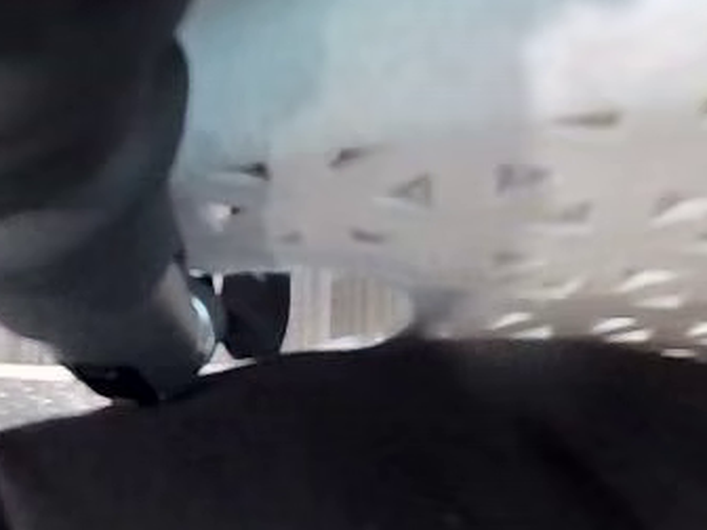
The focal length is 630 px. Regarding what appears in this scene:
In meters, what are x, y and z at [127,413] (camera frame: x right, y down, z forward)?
(-0.037, 0.025, 0.101)

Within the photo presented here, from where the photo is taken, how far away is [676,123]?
71 millimetres

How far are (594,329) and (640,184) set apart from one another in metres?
0.046

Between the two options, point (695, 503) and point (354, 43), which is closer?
point (354, 43)

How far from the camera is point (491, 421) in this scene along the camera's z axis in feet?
0.371

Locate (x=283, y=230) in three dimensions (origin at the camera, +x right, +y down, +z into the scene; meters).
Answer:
(-0.010, -0.005, 0.091)

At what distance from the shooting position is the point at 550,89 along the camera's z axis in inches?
2.66

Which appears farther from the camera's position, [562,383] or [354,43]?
[562,383]

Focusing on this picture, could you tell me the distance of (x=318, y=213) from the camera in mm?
86

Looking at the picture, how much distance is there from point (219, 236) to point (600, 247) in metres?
0.053

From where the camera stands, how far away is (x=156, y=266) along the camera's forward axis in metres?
0.078

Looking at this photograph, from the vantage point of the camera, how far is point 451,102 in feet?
0.223

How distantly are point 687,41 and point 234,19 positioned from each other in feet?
0.139

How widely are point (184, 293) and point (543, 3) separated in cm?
6.0

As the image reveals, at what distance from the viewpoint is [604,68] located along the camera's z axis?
0.065 metres

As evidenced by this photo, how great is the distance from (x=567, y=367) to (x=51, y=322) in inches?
3.54

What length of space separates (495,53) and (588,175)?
22 mm

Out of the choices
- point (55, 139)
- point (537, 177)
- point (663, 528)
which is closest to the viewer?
point (55, 139)

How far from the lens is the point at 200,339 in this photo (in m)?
0.105

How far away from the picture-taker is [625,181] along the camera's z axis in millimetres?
80

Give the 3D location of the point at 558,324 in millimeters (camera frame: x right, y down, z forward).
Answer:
(35, 10, 118)

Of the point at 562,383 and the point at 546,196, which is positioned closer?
the point at 546,196

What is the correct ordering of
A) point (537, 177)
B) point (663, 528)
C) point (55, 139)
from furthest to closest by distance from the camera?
point (663, 528) → point (537, 177) → point (55, 139)
